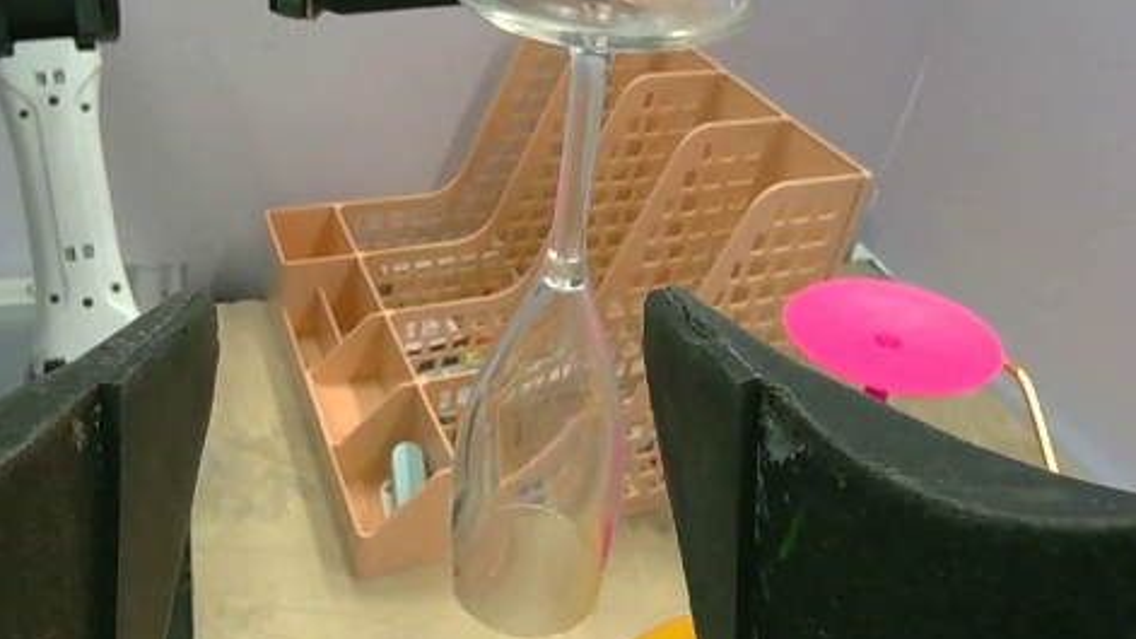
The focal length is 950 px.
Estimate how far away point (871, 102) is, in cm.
97.6
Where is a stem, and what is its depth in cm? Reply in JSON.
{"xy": [592, 68], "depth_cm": 21.2}
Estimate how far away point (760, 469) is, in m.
0.096
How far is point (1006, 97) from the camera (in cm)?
86.5
